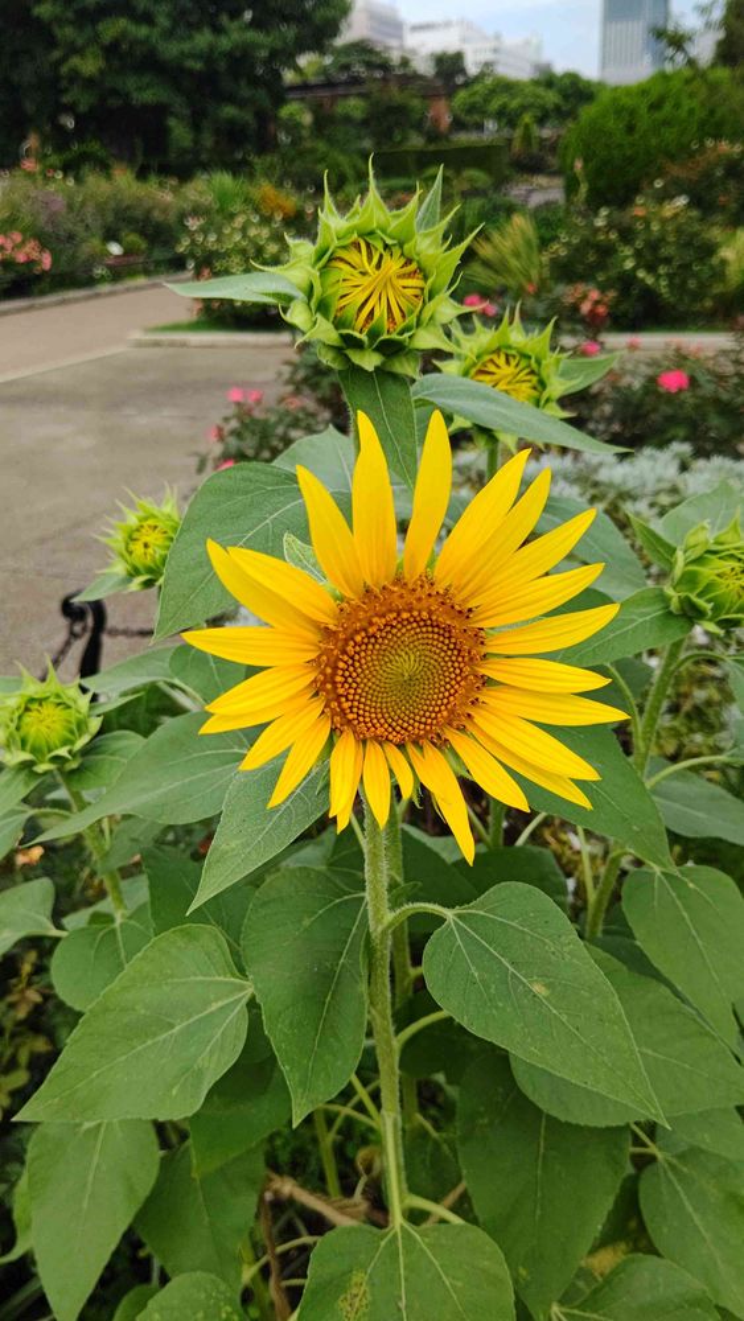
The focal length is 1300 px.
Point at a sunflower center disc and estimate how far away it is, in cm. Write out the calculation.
Position in the image: (401, 663)
Endpoints: (329, 714), (467, 617)
Span in pixels = √((467 − 329)² + (714 − 617)²) = 169 px
Physical span ≈ 6.2 cm
Depth = focal length × physical span / span in pixels = 1300 × 6.2 / 169 = 47.7 cm
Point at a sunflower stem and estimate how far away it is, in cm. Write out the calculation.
Position in the image: (385, 1013)
Endpoints: (365, 803), (397, 1223)
Span in pixels = √((397 − 365)² + (1223 − 803)²) = 421 px
Physical span ≈ 18.4 cm
Depth = focal length × physical span / span in pixels = 1300 × 18.4 / 421 = 56.8 cm
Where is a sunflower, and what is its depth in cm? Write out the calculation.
Position in the image: (414, 643)
Endpoints: (192, 643), (612, 616)
Span in pixels = √((612 − 192)² + (643 − 616)²) = 421 px
Physical span ≈ 15.3 cm
Depth = focal length × physical span / span in pixels = 1300 × 15.3 / 421 = 47.2 cm
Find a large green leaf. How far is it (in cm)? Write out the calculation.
Position in the image: (309, 978)
Endpoints: (304, 867), (317, 1105)
Span in pixels = √((317 − 304)² + (1105 − 867)²) = 238 px
Physical span ≈ 9.5 cm
Depth = focal length × physical span / span in pixels = 1300 × 9.5 / 238 = 51.9 cm
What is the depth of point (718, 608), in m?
0.560
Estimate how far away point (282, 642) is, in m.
0.458
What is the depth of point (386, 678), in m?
0.474
